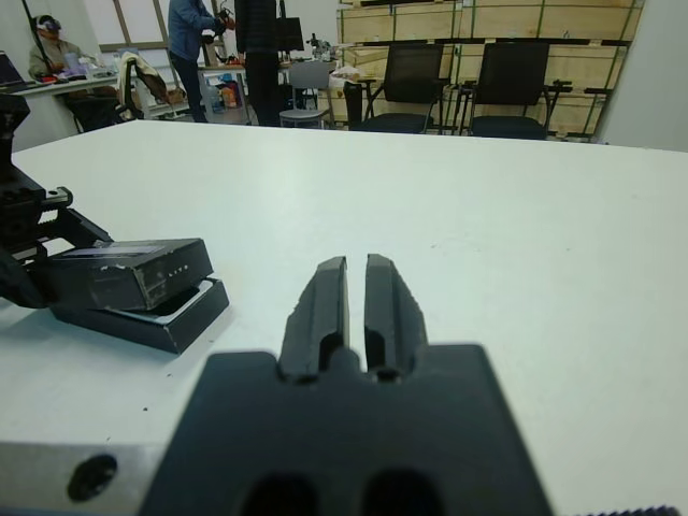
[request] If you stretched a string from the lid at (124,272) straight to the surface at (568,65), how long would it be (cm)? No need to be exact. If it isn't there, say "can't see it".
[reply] 271 cm
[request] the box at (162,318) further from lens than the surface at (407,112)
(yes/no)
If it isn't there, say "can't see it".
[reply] no
